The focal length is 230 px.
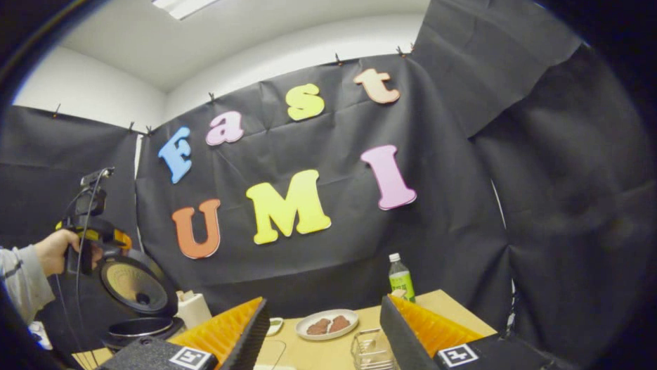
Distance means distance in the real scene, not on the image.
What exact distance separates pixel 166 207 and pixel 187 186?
0.197 metres

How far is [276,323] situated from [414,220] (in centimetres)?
71.5

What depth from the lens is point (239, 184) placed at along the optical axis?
1058 millimetres

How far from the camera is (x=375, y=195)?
3.065ft

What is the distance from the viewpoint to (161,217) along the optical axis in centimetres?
99.4

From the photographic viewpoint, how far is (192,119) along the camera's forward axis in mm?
1238

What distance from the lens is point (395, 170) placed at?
0.951 meters

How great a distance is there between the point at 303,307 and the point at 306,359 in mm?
452

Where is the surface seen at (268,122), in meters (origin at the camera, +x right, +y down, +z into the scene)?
(-0.327, -0.401, 1.174)

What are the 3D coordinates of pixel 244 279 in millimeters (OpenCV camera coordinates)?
(-382, 479, 889)

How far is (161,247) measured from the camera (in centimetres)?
92.5

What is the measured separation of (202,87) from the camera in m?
2.085

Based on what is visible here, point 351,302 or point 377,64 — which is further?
point 377,64

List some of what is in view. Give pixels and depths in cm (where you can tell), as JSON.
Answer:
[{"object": "green bottle", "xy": [402, 281], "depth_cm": 56.3}, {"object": "open rice cooker", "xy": [140, 291]}, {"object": "wire chopstick holder", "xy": [374, 356]}]

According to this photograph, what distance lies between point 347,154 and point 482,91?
732 mm

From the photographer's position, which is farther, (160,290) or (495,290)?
(495,290)

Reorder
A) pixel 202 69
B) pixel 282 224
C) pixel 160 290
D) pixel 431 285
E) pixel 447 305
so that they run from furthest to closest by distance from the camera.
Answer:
pixel 202 69 > pixel 282 224 > pixel 431 285 > pixel 447 305 > pixel 160 290

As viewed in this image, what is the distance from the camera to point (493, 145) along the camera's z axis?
2.570ft
